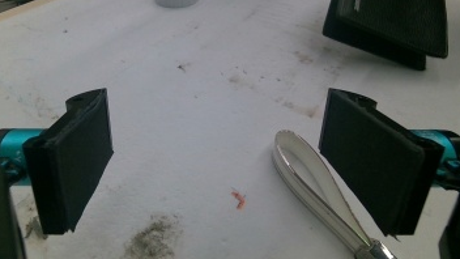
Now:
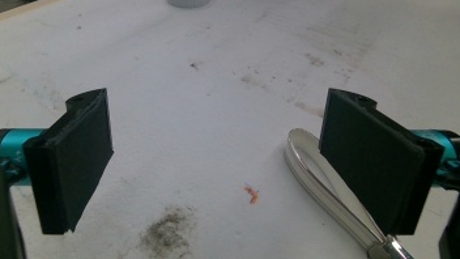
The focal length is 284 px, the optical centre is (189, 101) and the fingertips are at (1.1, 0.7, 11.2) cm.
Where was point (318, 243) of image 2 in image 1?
[305, 248]
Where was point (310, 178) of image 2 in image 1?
[297, 181]
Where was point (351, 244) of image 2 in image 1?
[340, 248]
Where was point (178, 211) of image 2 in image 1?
[163, 219]
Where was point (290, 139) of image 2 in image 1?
[277, 141]
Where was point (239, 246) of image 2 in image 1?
[226, 254]
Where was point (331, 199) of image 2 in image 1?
[318, 202]
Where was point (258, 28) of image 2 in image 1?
[246, 26]
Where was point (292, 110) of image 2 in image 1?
[280, 110]
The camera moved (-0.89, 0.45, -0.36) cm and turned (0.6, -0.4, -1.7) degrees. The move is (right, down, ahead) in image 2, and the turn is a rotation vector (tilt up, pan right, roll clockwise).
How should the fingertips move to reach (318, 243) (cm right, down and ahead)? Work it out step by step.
In image 1: (305, 248)
Lens distortion: small
Without the rotation = (305, 248) rotated by (-0.6, 0.4, 1.7) degrees = (303, 256)
Disparity in x = 303 - 318 = -15 px
Pixels from centre = 303 - 189 = 114 px
Depth = (focal length * move right - pixels from centre * move ahead) / disparity = (284 * (-0.89) - 114 * (-0.36)) / (-15) = (-252.76 - (-41.04)) / (-15) = -211.72 / (-15) = 14.1 cm
Right of the camera ~ 6.5 cm
Down from the camera ~ 7.2 cm
Offset = (right, down, depth) - fingertips = (6.5, 7.2, 14.1) - (1.1, 0.7, 11.2) = (5.4, 6.5, 2.9) cm
Between the fingers? no
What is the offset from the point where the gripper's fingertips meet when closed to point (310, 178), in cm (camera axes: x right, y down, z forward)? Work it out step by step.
In image 1: (297, 181)
Lens distortion: small
Without the rotation = (297, 181) rotated by (-0.6, 0.4, 1.7) degrees = (297, 188)
Disparity in x = 297 - 310 = -13 px
Pixels from centre = 297 - 189 = 108 px
Depth = (focal length * move right - pixels from centre * move ahead) / disparity = (284 * (-0.89) - 108 * (-0.36)) / (-13) = (-252.76 - (-38.88)) / (-13) = -213.88 / (-13) = 16.5 cm
Right of the camera = (x - centre x) * depth / focal length = (310 - 189) * 16.5 / 284 = 7.0 cm
Down from the camera = (y - centre y) * depth / focal length = (178 - 101) * 16.5 / 284 = 4.5 cm
Offset = (right, down, depth) - fingertips = (7.0, 4.5, 16.5) - (1.1, 0.7, 11.2) = (5.9, 3.8, 5.3) cm
Between the fingers? no
